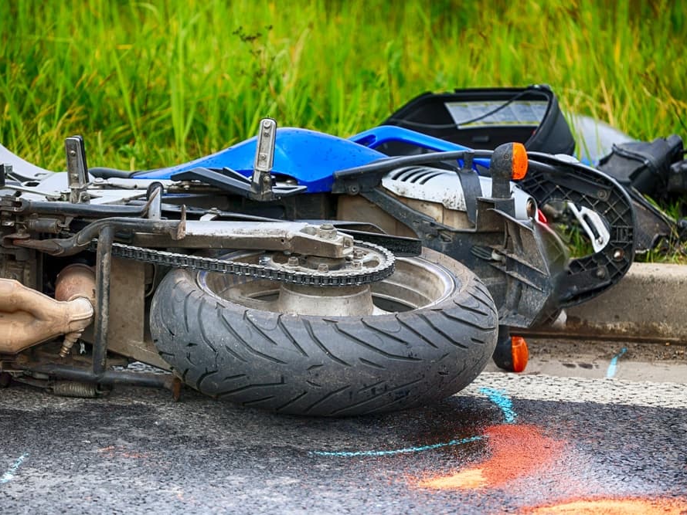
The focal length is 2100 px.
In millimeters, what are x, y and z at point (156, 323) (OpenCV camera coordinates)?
(-510, 181, 5736)

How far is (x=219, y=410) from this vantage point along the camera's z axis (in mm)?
6198

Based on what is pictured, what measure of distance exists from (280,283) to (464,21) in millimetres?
7800

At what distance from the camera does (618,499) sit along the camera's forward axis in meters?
5.16

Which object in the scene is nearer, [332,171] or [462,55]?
[332,171]

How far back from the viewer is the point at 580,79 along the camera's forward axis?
39.0 feet

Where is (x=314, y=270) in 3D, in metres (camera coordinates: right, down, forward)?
(-0.08, 0.04, 5.79)

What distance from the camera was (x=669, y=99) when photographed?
11.3 metres

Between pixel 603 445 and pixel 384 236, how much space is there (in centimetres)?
99

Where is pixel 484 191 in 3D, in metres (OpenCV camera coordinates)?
(0.46, -0.22, 6.84)

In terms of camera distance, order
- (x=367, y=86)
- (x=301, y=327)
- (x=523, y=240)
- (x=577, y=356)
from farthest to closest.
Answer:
(x=367, y=86), (x=577, y=356), (x=523, y=240), (x=301, y=327)

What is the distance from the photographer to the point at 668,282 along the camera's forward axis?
323 inches

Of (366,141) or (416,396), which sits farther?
(366,141)

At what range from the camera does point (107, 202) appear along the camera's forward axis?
248 inches

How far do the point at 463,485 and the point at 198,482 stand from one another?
0.66 metres

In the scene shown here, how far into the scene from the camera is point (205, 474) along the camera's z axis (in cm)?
532

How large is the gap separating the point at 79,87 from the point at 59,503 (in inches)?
251

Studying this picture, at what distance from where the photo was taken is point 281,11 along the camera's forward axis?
13.2m

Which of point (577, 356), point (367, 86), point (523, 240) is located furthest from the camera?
point (367, 86)

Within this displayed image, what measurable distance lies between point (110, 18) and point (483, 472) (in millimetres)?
7990

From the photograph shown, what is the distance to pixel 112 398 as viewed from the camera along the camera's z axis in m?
6.38

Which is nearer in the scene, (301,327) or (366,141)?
(301,327)

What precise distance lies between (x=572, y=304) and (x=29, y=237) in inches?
88.1
